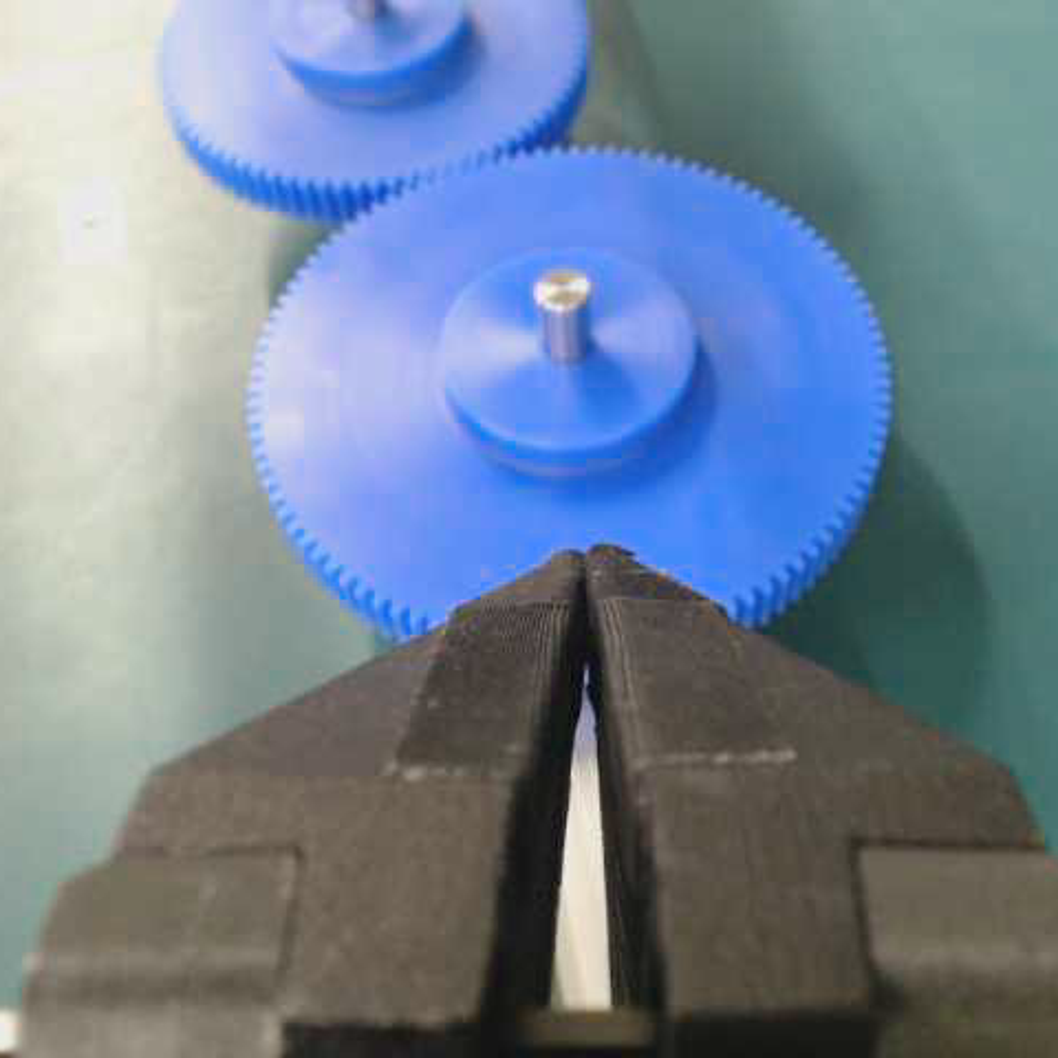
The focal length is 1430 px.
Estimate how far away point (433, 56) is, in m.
0.38
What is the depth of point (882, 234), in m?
0.42
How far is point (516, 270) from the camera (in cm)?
34.2
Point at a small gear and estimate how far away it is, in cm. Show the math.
Location: (556, 351)
Edges: (249, 400), (888, 380)
Span in the image = √((888 - 249)² + (400 - 380)²) = 639 px
Real span ≈ 14.9 cm
Distance from the camera = focal length · real span / span in the image = 1430 · 14.9 / 639 = 33.3 cm
